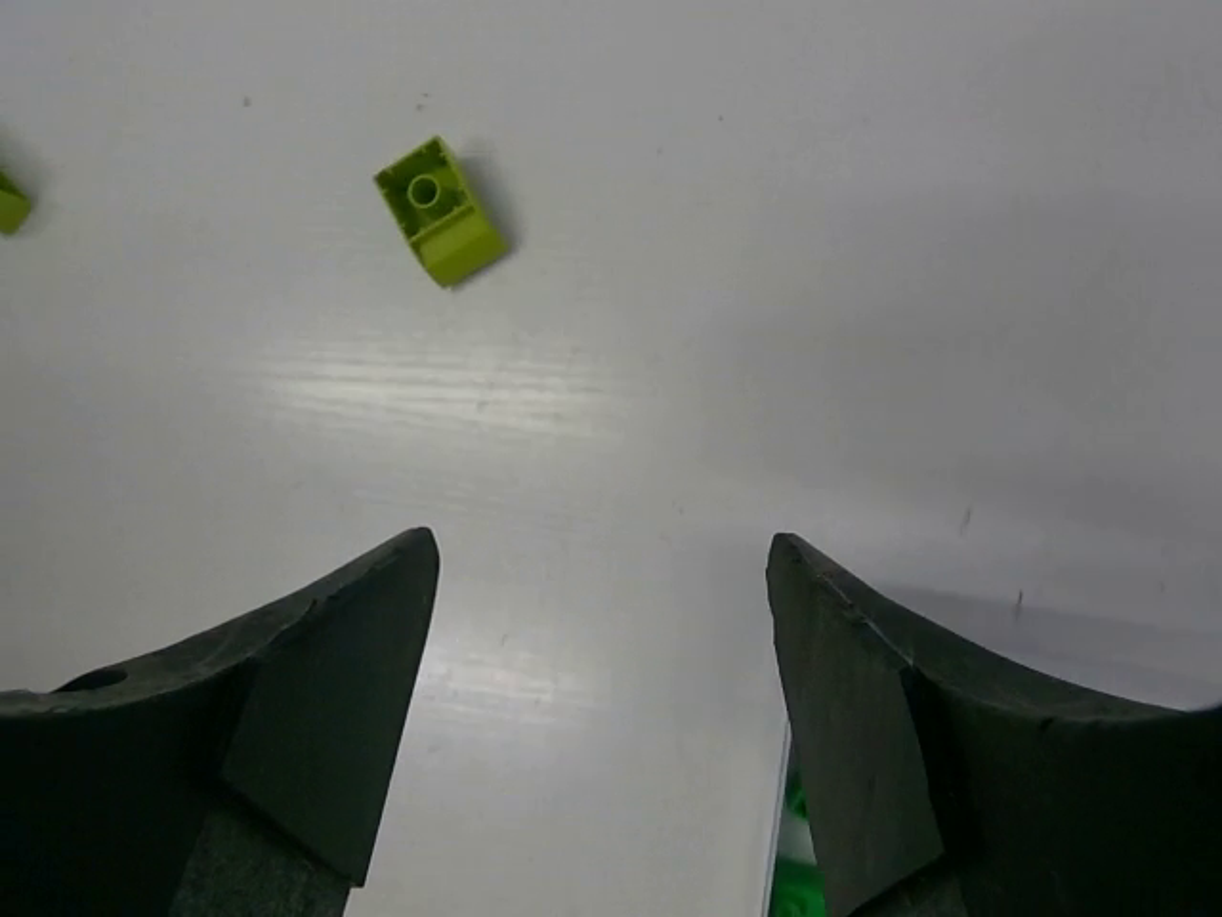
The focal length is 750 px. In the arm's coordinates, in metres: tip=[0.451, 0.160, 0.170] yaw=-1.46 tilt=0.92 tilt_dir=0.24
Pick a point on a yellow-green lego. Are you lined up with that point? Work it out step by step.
Yellow-green lego: pixel (443, 220)
Going straight down, the gripper lands at: (680, 515)
Offset right in the image ≈ -0.087 m
Offset up in the image ≈ 0.112 m
Image right, in the arm's axes = (cos(yaw), sin(yaw)) = (cos(-1.46), sin(-1.46)) = (0.111, -0.994)
Image up, in the arm's axes = (-sin(yaw), cos(yaw)) = (0.994, 0.111)
Move = offset right · image right + offset up · image up = -0.087 · (0.111, -0.994) + 0.112 · (0.994, 0.111) = (0.102, 0.099) m
Goal = tip + move = (0.451, 0.160) + (0.102, 0.099) = (0.553, 0.259) m
Distance to move = √(0.102² + 0.099²) = 0.142 m
Lined up (within 0.02 m)? 0.142 ≥ 0.02, so no
